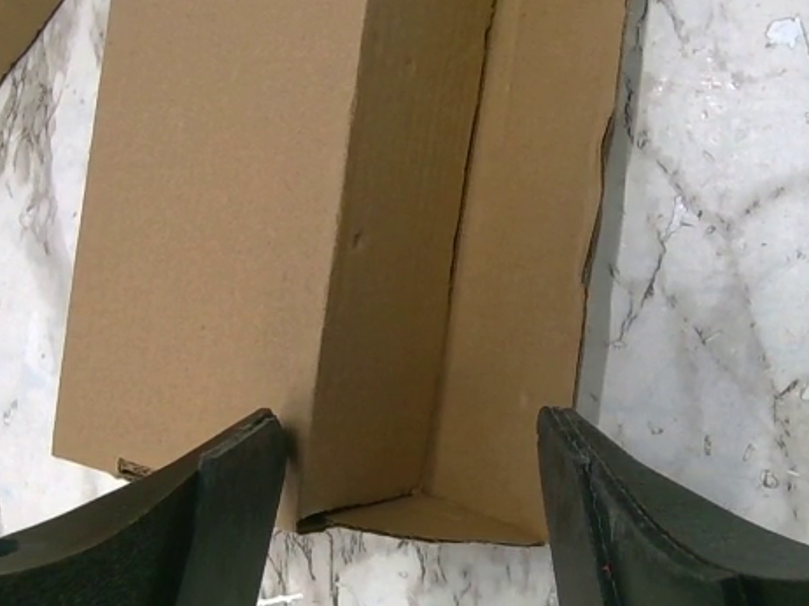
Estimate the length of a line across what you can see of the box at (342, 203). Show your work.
Physical size ≈ 13.6 cm
Edges: (90, 168), (590, 238)
Size in pixels = √((590 - 90)² + (238 - 168)²) = 505 px
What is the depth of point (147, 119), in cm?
17.9
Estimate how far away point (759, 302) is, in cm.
15.6
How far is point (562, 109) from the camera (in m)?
0.17
